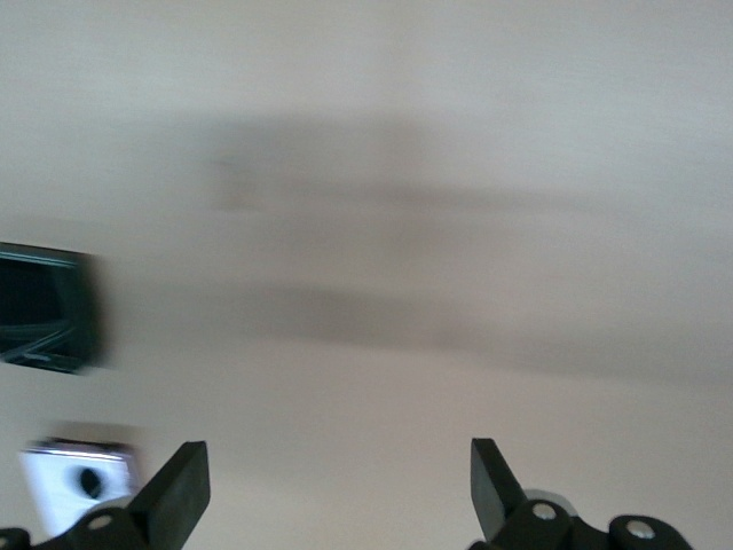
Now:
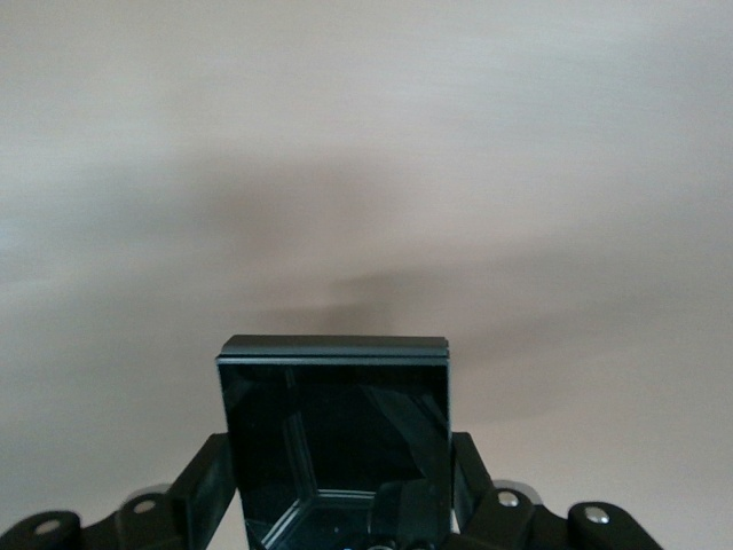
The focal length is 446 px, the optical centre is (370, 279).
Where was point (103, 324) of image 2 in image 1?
[298, 260]
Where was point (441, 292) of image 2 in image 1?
[563, 322]
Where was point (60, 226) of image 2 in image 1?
[298, 180]
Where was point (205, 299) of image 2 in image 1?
[380, 267]
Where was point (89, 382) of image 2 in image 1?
[271, 298]
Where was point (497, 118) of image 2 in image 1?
[665, 203]
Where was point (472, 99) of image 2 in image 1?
[650, 182]
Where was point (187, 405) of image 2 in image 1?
[333, 339]
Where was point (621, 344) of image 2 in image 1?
[697, 414]
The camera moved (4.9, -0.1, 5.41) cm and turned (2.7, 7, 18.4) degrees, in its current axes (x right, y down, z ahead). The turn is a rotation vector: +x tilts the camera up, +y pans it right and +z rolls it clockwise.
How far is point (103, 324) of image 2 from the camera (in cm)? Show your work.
In image 1: (298, 260)
Lens distortion: small
With the camera's turn undone = (298, 260) rotated by (-2.7, -7, -18.4) degrees = (243, 314)
Parallax in x = 243 − 103 = 140 px
Pixels from centre = 243 − 370 = -127 px
Depth = (focal length × move right − pixels from centre × move ahead) / parallax = (446 × 4.9 − (-127) × 5.41) / 140 = (2185.4 − (-687.07)) / 140 = 2872.47 / 140 = 20.5 cm
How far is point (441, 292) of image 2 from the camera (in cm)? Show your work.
In image 1: (563, 322)
Lens distortion: small
With the camera's turn undone = (563, 322) rotated by (-2.7, -7, -18.4) degrees = (509, 288)
Parallax in x = 509 − 441 = 68 px
Pixels from centre = 509 − 370 = 139 px
Depth = (focal length × move right − pixels from centre × move ahead) / parallax = (446 × 4.9 − 139 × 5.41) / 68 = (2185.4 − 751.99) / 68 = 1433.41 / 68 = 21.1 cm
